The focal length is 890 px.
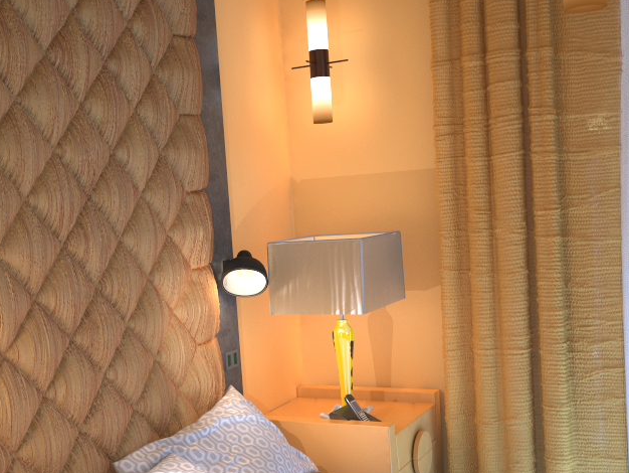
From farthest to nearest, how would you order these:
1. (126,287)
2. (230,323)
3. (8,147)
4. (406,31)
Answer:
(406,31)
(230,323)
(126,287)
(8,147)

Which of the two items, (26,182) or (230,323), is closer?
(26,182)

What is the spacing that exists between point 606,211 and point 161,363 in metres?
1.85

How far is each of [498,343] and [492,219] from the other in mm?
520

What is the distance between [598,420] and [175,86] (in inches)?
85.2

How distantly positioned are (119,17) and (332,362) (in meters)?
2.04

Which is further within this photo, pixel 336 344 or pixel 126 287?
pixel 336 344

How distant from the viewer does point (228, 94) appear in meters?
3.85

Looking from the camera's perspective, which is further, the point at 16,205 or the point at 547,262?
the point at 547,262

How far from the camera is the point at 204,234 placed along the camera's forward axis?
341 cm

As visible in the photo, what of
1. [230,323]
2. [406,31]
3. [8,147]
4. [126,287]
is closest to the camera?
[8,147]

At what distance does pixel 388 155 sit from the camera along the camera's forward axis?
13.6ft

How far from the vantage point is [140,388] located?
3.01m

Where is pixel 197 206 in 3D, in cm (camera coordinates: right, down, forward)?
(-45, -11, 341)

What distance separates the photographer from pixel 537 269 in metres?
3.72

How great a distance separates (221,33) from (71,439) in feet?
6.25

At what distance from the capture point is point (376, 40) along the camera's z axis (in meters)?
4.14

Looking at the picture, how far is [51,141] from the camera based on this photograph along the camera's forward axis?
2.70m

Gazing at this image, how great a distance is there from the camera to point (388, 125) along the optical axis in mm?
4144

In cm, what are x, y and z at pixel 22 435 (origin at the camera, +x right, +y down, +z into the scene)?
(-84, 57, 249)

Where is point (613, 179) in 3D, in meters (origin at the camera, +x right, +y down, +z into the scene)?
(1.17, -0.22, 3.62)

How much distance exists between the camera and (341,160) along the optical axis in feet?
13.9

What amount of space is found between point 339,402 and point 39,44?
223 centimetres
